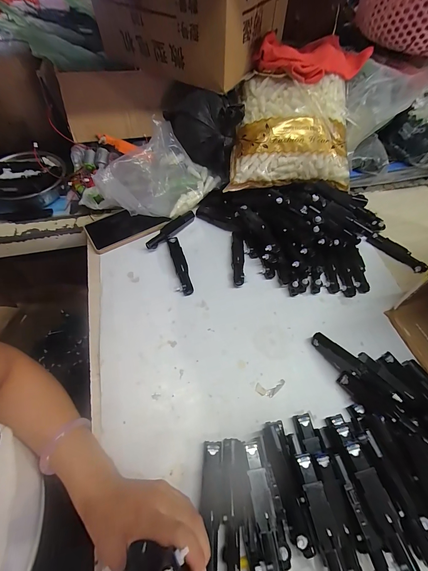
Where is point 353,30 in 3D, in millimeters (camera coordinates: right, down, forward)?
(331, -606, 605)

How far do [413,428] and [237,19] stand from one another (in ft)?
2.087

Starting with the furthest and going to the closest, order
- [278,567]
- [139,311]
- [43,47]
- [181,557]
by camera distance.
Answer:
[43,47]
[139,311]
[278,567]
[181,557]

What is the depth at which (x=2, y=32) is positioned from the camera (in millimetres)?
465

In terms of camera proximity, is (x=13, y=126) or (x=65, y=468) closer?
(x=65, y=468)

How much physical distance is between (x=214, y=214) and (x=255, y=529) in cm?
48.2

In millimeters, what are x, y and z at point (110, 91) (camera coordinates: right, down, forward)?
(-216, -404, 526)

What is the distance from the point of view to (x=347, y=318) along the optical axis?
17.80 inches

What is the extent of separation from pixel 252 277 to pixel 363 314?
204mm

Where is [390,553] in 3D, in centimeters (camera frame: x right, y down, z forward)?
(17.5, 26.5, 26.2)

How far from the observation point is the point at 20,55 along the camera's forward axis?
0.478 meters

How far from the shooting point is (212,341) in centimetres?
41.2

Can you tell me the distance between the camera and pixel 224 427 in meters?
0.352

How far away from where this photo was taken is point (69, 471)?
0.931ft

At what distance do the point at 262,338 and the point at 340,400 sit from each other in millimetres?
140

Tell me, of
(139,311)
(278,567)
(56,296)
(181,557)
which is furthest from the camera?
(56,296)

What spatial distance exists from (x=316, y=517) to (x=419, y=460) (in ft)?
0.464

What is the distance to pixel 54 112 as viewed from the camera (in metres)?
0.495

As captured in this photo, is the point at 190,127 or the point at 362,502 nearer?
the point at 362,502

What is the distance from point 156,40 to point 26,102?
28.8 centimetres

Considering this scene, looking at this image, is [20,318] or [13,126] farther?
[20,318]

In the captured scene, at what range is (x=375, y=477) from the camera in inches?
11.35

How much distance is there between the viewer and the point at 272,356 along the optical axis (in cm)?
40.7
